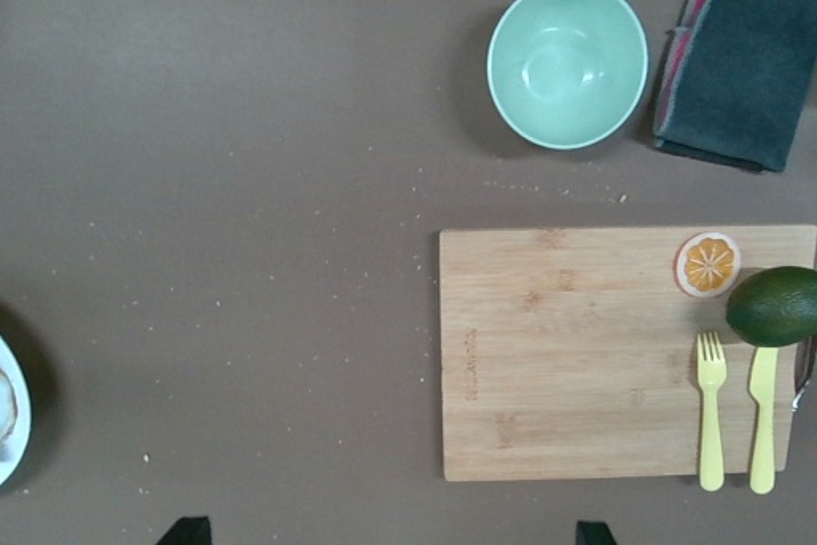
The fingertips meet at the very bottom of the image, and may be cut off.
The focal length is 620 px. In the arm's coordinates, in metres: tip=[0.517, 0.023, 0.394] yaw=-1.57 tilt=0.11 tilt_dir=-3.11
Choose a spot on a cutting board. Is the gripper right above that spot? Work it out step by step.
Cutting board: at (569, 325)
Where the gripper would land: (422, 277)
Offset right in the image ~ 0.130 m
Offset up in the image ~ -0.043 m
Image right, in the arm's axes = (cos(yaw), sin(yaw)) = (cos(-1.57), sin(-1.57)) = (0.001, -1.000)
Image up, in the arm's axes = (-sin(yaw), cos(yaw)) = (1.000, 0.001)
Move = offset right * image right + offset up * image up = 0.130 * (0.001, -1.000) + (-0.043) * (1.000, 0.001) = (-0.043, -0.130) m
Target = tip + move = (0.517, 0.023) + (-0.043, -0.130) = (0.474, -0.107) m
Distance to move = sqrt((-0.043)**2 + (-0.130)**2) = 0.137 m
Lined up (within 0.02 m)? 0.137 >= 0.02, so no
